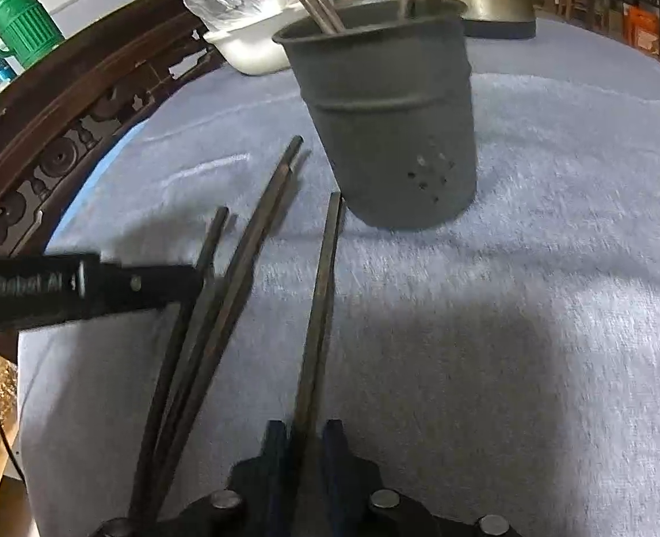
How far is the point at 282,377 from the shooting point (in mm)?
138

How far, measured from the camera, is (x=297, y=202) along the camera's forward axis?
20.6 centimetres

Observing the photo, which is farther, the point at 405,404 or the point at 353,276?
the point at 353,276

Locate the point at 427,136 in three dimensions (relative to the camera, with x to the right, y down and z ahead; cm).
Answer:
(3.8, -5.3, 12.8)

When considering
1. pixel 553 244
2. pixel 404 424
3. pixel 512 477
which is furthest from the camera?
pixel 553 244

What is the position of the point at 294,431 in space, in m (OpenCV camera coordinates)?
(-0.013, 0.059, 0.119)

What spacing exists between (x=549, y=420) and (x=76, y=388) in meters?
0.245

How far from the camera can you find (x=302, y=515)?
10.0 centimetres

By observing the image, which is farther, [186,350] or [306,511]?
[186,350]

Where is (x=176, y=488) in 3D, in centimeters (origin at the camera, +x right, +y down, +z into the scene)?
(-6.3, 8.9, 11.5)

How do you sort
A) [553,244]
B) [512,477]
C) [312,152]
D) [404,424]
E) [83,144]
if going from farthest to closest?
[83,144]
[312,152]
[553,244]
[404,424]
[512,477]

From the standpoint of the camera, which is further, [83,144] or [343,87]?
[83,144]

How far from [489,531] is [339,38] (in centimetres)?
14.1

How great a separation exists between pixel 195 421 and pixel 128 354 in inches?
2.73

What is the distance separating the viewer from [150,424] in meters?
0.134

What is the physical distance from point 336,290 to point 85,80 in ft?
1.657

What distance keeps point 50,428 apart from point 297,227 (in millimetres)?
200

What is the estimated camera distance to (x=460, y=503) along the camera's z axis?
9.0cm

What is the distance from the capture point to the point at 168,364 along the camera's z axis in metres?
0.152

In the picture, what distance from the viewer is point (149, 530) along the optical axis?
0.054 m

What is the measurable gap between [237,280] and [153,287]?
4.6cm

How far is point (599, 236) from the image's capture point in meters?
0.138

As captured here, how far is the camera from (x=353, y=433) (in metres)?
0.116
